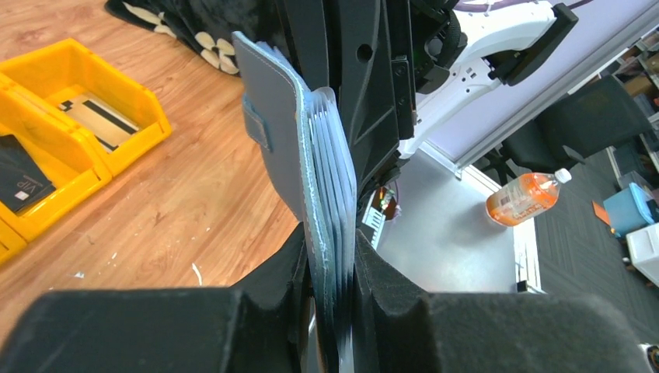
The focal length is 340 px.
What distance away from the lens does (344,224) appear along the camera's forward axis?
0.105 meters

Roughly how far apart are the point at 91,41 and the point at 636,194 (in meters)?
4.377

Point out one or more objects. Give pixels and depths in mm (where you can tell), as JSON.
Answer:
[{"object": "black pouch", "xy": [19, 183], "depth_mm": 415}, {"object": "holder", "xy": [280, 132]}]

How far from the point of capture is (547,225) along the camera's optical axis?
271.3 cm

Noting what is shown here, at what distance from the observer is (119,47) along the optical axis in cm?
61.1

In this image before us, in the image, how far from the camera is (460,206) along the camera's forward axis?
85.8 cm

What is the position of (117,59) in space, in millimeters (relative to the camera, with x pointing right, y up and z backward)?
(-392, 235, -597)

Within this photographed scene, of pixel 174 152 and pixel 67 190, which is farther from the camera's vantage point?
pixel 174 152

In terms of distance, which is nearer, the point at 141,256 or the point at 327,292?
the point at 327,292

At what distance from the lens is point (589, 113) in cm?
223.0

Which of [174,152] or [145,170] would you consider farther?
[174,152]

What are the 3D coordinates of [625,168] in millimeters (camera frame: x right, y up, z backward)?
(3560, 267, -4060)

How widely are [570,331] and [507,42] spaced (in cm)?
44.2

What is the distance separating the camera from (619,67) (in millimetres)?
5143

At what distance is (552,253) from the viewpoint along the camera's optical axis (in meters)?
2.516

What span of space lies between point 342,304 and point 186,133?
563 millimetres

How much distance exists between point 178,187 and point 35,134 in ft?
0.607

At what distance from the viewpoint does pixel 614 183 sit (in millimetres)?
4012
